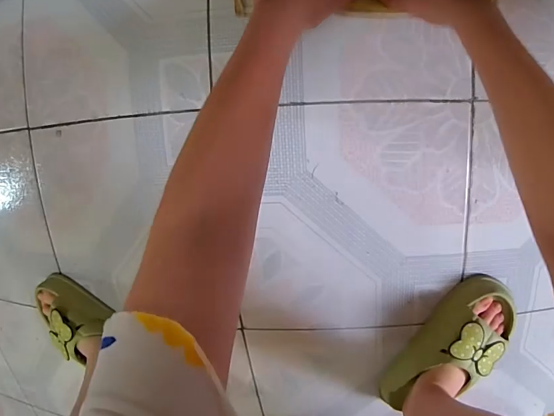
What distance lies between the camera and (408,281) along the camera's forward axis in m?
0.506

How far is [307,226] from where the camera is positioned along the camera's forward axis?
49.4 cm

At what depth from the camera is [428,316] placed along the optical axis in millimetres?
521

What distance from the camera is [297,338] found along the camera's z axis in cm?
56.4

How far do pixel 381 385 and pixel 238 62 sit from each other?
0.482m

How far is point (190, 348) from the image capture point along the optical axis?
0.624 ft

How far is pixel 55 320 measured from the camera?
0.535m

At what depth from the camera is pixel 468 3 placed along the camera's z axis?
287mm

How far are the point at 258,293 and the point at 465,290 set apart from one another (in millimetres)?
271

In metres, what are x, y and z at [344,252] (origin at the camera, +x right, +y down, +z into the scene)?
(0.082, 0.054, 0.500)

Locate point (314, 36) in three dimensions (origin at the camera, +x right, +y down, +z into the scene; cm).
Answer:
(3.5, -18.7, 42.1)

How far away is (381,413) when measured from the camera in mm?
611

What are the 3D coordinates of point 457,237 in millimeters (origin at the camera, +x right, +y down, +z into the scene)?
(223, 40, 476)

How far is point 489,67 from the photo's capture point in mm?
265
